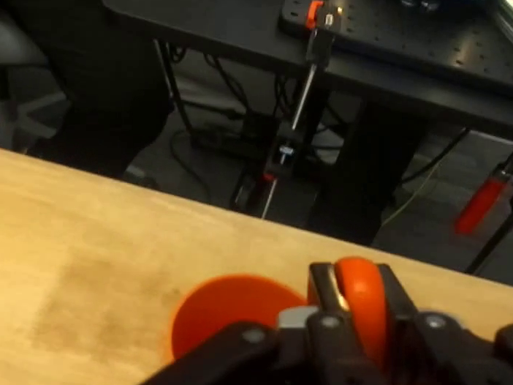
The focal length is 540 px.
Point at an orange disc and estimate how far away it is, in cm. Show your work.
Location: (355, 269)
Opposite edges: (350, 257), (385, 347)
Span in pixels = √((385 − 350)² + (347 − 257)²) = 97 px
Real span ≈ 2.9 cm
Distance = focal length × real span ÷ span in pixels = 540 × 2.9 ÷ 97 = 16.1 cm
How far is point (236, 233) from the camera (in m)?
0.39
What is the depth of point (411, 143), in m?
0.57
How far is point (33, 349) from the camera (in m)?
0.30
